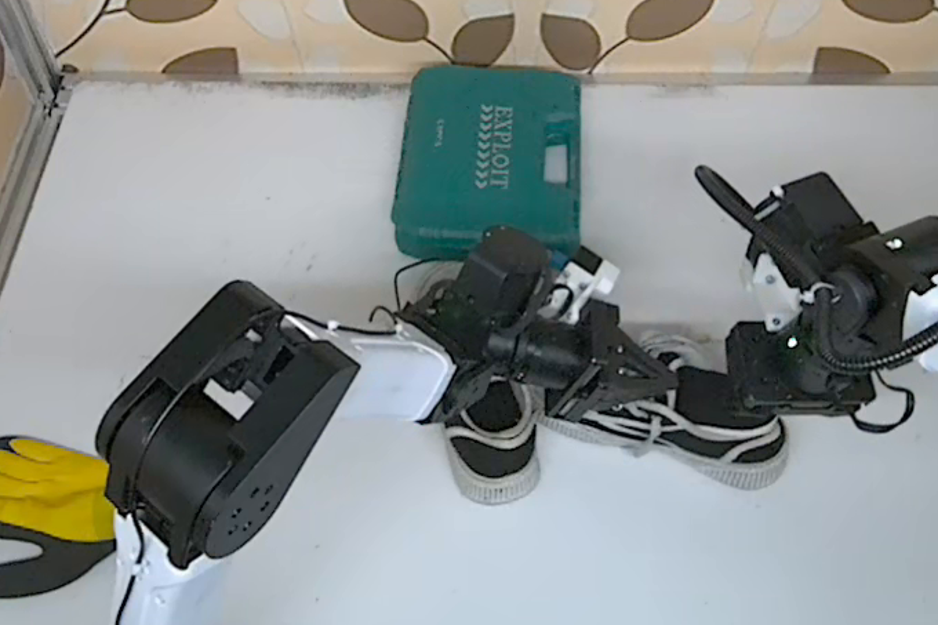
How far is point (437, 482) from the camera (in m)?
0.913
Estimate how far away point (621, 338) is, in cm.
86.5
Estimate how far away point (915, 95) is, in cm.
121.5
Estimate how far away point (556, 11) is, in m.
1.198
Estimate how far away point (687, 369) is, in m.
0.909
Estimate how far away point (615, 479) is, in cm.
91.3
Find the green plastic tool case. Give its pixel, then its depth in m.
(487, 151), 1.092 m
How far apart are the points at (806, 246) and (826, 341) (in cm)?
6.9
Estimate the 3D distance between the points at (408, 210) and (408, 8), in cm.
26.5
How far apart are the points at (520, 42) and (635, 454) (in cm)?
52.8
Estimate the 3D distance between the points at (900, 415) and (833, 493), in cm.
24.2
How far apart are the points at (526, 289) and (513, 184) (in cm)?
29.6
